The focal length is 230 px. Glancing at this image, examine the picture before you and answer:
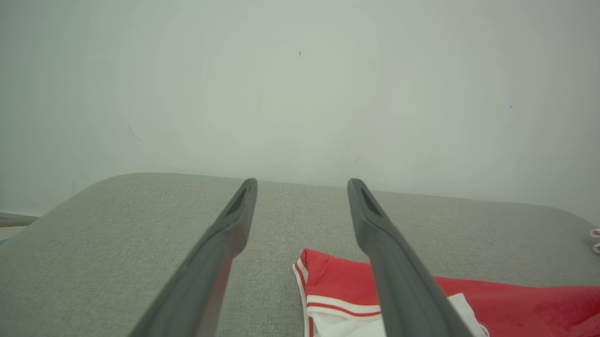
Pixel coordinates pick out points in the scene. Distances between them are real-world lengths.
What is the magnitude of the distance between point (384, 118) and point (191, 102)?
1.534 feet

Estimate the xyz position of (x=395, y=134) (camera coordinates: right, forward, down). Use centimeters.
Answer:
(25.1, 58.1, -7.2)

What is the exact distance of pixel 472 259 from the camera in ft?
0.953

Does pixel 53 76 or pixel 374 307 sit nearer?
pixel 374 307

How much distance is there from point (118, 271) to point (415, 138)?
2.068ft

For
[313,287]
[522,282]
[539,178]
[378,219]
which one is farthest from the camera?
[539,178]

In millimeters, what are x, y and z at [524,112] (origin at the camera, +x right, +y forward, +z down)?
(590, 566, -129)

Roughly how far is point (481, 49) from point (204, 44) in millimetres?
630

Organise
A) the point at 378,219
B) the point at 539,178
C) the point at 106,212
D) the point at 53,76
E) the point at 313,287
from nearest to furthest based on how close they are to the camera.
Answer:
the point at 378,219
the point at 313,287
the point at 106,212
the point at 53,76
the point at 539,178

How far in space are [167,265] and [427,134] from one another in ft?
2.008

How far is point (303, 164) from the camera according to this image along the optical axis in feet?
1.992

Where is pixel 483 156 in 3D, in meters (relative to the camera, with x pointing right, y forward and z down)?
(0.512, 0.611, -0.015)

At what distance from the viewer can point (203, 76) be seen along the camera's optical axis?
0.517 m

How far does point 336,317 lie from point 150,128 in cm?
58.4

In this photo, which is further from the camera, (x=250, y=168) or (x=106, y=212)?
(x=250, y=168)

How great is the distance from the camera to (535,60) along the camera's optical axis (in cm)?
51.8

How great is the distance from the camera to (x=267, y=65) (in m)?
0.511

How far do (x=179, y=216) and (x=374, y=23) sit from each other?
0.528 metres

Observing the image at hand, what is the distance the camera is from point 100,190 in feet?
1.229

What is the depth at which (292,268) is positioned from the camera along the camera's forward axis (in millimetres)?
251

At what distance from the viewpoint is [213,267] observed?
0.222 ft

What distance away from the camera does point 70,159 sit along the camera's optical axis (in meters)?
0.586

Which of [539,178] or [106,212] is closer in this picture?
[106,212]
